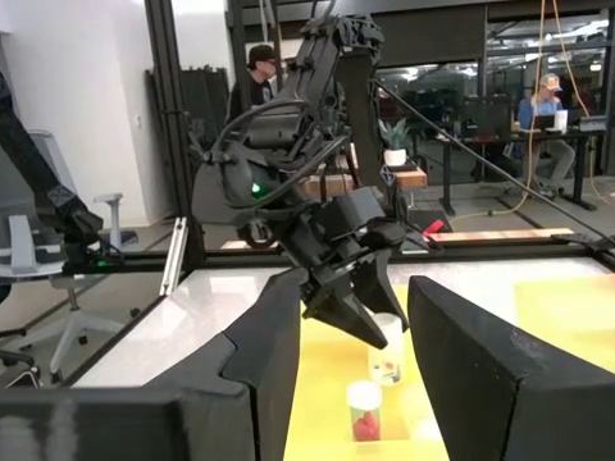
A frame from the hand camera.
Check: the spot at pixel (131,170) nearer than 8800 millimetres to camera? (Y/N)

Y

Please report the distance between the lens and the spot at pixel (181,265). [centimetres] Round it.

about 82 centimetres

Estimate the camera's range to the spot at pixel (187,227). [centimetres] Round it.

about 81 centimetres

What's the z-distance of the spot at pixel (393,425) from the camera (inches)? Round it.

about 14 inches

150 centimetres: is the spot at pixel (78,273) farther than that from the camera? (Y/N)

N

